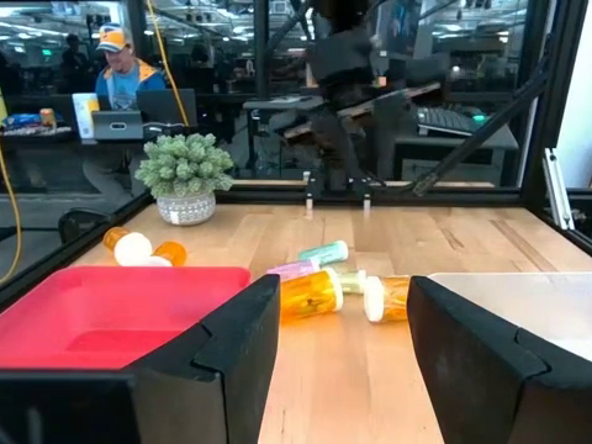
160mm forward along the gripper axis — would that still leave it short of the white cap at column 374, row 287? Return a boolean. Answer: True
Looking at the image, is the white cap at column 374, row 287 situated on the gripper's left or right? Answer: Right, judging by the image.
